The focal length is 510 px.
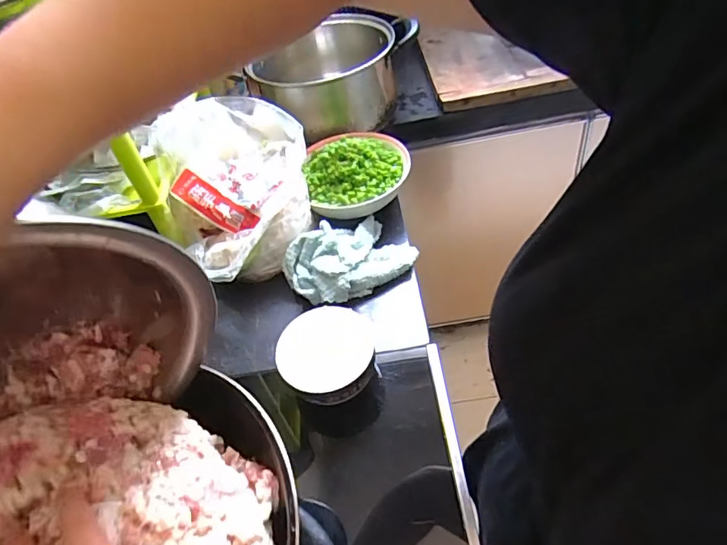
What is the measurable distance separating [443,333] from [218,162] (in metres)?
0.985

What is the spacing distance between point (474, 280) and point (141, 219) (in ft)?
4.158

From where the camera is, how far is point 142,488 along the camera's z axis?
1.132 ft

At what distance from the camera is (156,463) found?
0.366 meters

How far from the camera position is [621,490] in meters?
0.209

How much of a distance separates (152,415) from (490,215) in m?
1.372

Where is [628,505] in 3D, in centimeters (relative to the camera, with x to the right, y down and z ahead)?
(10.3, 9.0, 20.4)

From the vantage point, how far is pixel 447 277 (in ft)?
5.697

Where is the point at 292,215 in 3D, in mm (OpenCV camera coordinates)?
(-93, -75, 668)

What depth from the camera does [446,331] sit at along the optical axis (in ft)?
5.074

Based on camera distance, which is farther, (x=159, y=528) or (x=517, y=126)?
(x=517, y=126)

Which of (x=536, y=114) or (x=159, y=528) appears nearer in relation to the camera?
(x=159, y=528)

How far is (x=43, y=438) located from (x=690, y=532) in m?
0.372

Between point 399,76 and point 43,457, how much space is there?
86.7cm

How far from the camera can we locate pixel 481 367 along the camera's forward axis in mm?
1488

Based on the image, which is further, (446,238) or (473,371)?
(446,238)

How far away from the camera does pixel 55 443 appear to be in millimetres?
349

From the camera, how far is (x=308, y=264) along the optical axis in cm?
66.5

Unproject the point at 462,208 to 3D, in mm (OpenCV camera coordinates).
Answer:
(300, -195, 1567)

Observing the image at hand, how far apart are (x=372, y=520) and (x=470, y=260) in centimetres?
101.4

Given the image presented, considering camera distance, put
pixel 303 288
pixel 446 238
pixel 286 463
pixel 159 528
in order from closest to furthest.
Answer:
pixel 159 528 < pixel 286 463 < pixel 303 288 < pixel 446 238

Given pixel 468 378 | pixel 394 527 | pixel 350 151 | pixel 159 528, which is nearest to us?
pixel 159 528

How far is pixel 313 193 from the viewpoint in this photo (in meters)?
0.729
